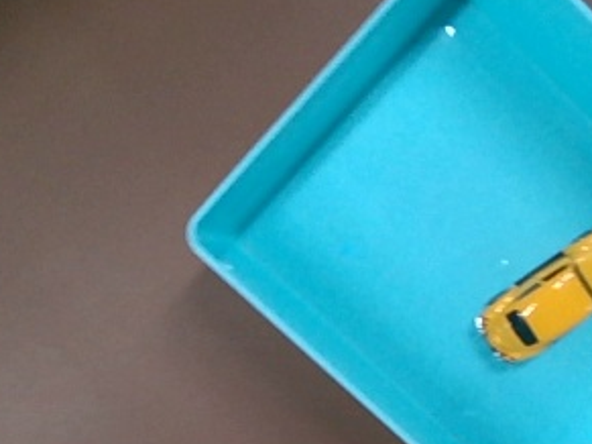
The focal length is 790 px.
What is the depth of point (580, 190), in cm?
53.8
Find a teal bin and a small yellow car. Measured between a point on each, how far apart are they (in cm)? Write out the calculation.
Teal bin: pixel (485, 127), depth ≈ 53.2 cm
Small yellow car: pixel (588, 275), depth ≈ 51.2 cm
Offset across the image ≈ 12.1 cm
Depth offset = 53.2 - 51.2 = 2.0 cm
Distance = √(offset across the image² + depth offset²) = √(12.1² + 2.0²) = 12.3 cm
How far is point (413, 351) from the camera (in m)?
0.550
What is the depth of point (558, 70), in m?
0.504
